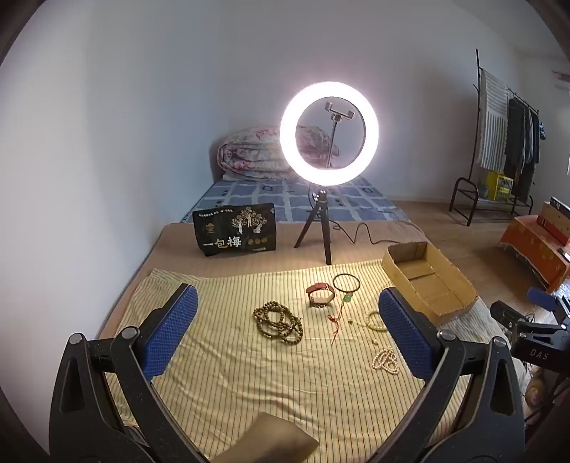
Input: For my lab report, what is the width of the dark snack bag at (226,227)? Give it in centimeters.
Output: 12.5 cm
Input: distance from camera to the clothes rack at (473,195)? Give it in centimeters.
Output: 148.6 cm
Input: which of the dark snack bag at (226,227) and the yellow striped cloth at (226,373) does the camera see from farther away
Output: the dark snack bag
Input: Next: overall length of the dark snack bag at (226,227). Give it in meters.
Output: 0.232 m
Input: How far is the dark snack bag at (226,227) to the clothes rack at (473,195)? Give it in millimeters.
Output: 2147 mm
